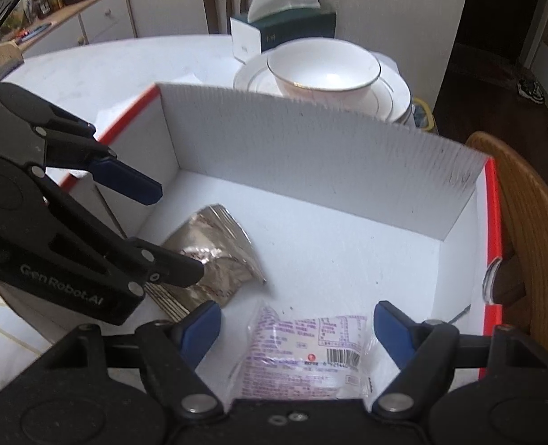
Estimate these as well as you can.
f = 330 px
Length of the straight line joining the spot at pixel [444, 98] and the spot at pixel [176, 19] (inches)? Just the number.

60

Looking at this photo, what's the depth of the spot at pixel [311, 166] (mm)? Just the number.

275

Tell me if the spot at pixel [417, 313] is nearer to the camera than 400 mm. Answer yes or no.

Yes.

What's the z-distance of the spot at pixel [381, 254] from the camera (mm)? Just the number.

277

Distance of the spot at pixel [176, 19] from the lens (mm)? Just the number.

1138

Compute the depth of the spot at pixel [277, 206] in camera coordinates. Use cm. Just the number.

31

